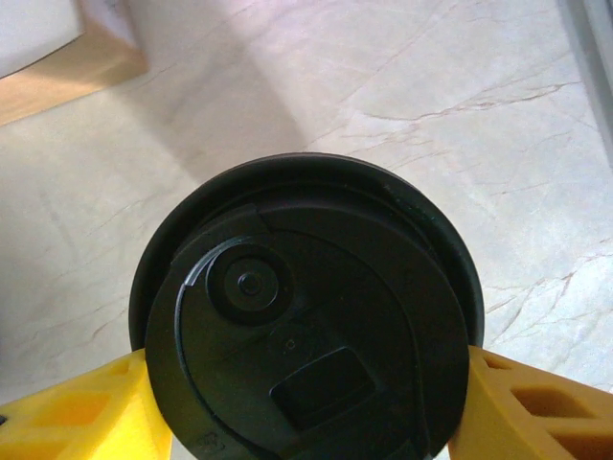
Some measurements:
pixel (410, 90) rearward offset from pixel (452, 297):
12.0 cm
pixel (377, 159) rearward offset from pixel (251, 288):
12.4 cm
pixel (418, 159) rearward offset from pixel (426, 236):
11.3 cm
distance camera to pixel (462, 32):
19.4 cm
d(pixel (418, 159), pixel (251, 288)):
15.3 cm
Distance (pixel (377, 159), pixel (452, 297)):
13.7 cm
